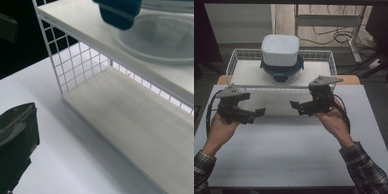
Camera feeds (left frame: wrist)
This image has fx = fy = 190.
Q: Which object has the greater depth, pixel (131, 8) or the pale wooden board seen at (152, 124)?
A: pale wooden board seen at (152, 124)
Q: Looking at this photo, is pixel (47, 156) farther from the camera than pixel (100, 98)? (Y/N)
A: N
Q: Compare pixel (83, 91) with pixel (178, 122): which one is closer to the camera?
A: pixel (178, 122)
Q: How far does the camera sit from pixel (113, 68) (mm)? Number only.
A: 470
Q: the depth at pixel (87, 86) (mm)? Number only.
A: 433
